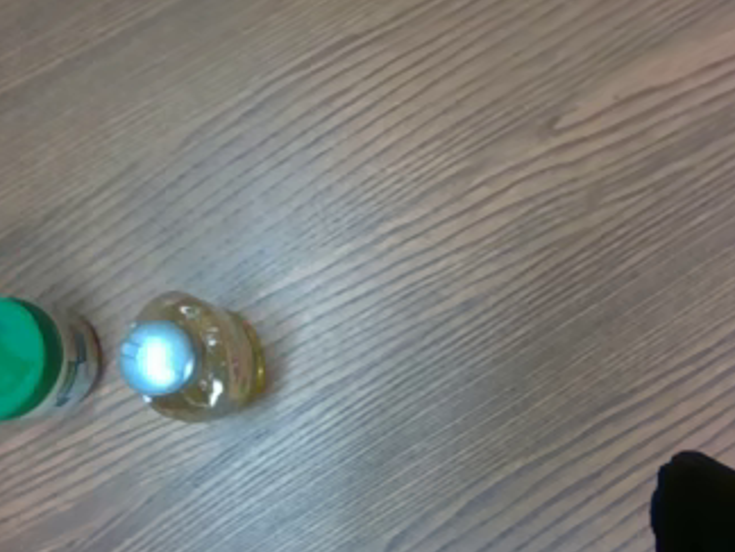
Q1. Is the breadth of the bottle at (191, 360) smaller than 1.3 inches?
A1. No.

